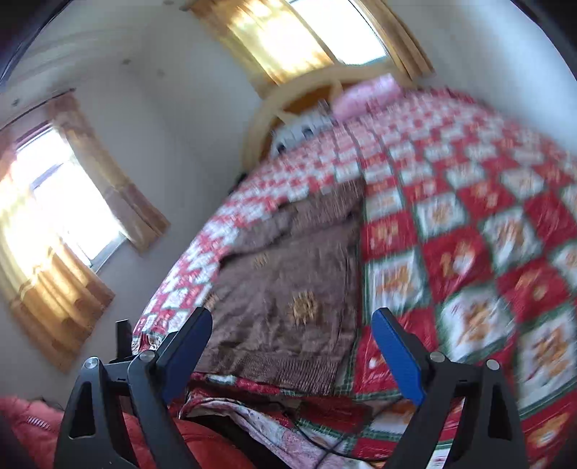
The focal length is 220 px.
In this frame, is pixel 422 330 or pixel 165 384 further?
pixel 422 330

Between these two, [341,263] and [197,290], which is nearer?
[341,263]

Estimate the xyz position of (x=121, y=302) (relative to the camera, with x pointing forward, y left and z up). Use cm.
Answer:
(127.1, 126.9, -41.2)

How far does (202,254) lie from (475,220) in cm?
89.4

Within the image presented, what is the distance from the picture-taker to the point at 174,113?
1.94 metres

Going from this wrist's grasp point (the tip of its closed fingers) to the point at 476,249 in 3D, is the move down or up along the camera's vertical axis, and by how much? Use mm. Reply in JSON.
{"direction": "up", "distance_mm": 35}

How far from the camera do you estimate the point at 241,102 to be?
178.1cm

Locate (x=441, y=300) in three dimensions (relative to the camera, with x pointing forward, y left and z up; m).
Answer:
(0.204, -0.171, -0.060)

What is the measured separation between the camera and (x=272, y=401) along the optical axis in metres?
0.28

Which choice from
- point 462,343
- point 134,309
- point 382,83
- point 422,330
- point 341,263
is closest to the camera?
point 462,343

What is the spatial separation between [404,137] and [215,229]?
34.87 inches

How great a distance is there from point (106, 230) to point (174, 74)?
1.80 m

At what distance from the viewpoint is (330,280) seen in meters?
0.32

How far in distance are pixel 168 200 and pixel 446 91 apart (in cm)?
262.3

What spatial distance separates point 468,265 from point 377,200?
24.4cm

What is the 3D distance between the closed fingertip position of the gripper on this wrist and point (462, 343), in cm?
16.7

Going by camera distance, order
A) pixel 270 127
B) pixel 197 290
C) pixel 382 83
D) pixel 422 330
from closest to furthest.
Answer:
pixel 422 330
pixel 197 290
pixel 382 83
pixel 270 127

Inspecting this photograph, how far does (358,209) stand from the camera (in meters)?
0.41

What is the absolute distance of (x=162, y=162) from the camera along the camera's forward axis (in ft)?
6.13

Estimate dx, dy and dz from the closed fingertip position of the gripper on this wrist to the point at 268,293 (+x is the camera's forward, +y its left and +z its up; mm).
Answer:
(261, 40, -45)

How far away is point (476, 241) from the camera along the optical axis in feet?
0.67

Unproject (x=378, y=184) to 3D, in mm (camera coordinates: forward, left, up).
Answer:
(461, -200, 143)

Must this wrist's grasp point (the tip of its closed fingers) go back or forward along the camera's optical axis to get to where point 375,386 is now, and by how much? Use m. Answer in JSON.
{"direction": "forward", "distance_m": 0.047}

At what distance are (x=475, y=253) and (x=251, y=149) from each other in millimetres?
2183

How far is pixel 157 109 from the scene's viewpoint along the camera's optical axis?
1883 millimetres

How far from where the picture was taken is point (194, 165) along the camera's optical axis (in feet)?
7.22

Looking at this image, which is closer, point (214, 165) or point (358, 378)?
point (358, 378)
